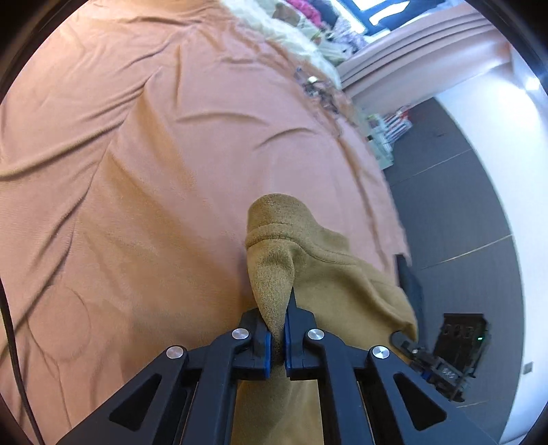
Q: Guess how far the spot at pixel (99, 279) is from the lens. (Unit: m) Tell me briefly.
A: Close to 0.10 m.
Q: What is the distance between the camera and the spot at pixel (421, 300)? (Unit: m) Answer in a sentence.
A: It's roughly 0.59 m from the lens.
Q: Identify the one closer to the camera: the spot at pixel (436, 300) or the spot at pixel (248, 333). Answer in a sentence.
A: The spot at pixel (248, 333) sits closer.
Q: Order the spot at pixel (162, 291) and the spot at pixel (164, 158) by distance to the camera: which is closest? Answer in a sentence.
A: That would be the spot at pixel (162, 291).
Q: depth of the spot at pixel (190, 219)
(Unit: m) Tell me briefly.
A: Maybe 0.17 m.
